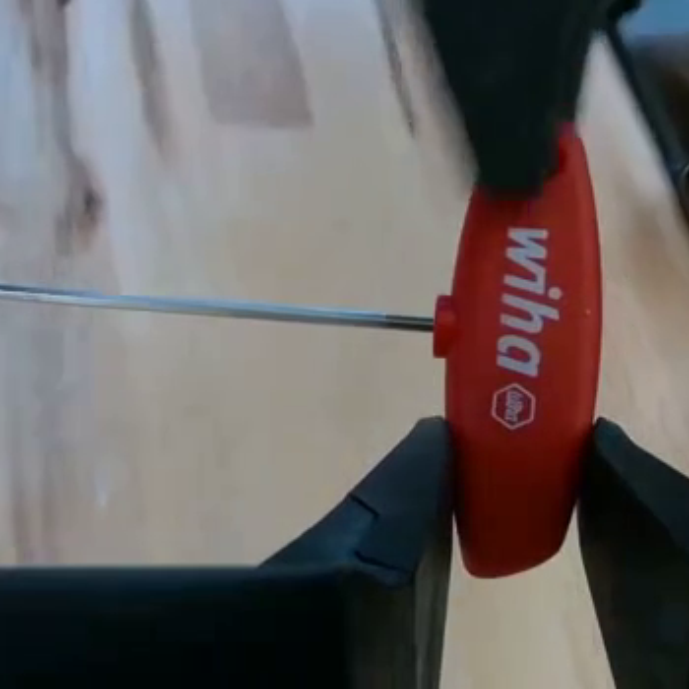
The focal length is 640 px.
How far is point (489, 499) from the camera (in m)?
0.098
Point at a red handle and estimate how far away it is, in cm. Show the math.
Position in the image: (518, 317)
Edges: (436, 351), (599, 351)
Size in pixels = 599 - 436 = 163 px
True size: about 2.6 cm
Distance = focal length * true size / size in pixels = 640 * 2.6 / 163 = 10.2 cm
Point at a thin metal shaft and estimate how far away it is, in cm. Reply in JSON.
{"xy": [186, 306], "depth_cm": 22.7}
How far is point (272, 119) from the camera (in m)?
0.277
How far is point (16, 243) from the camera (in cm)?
22.2
